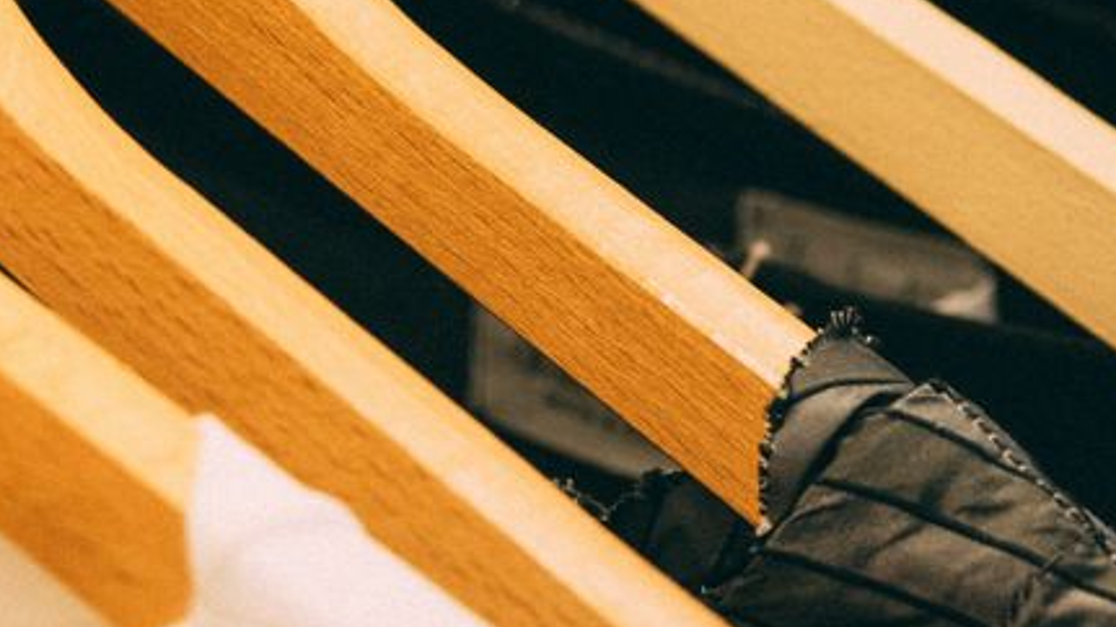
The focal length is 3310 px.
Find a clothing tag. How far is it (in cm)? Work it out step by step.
Position in the image: (868, 255)
Endpoints: (739, 221), (998, 296)
Span in pixels = √((998 - 739)² + (296 - 221)²) = 270 px
Actual span ≈ 4.3 cm
Depth = focal length · actual span / span in pixels = 3310 · 4.3 / 270 = 52.7 cm
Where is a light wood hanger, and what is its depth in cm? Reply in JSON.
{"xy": [97, 205], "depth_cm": 37.0}
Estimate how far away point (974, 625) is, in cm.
37.4
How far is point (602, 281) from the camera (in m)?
0.385
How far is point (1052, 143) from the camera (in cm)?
43.1
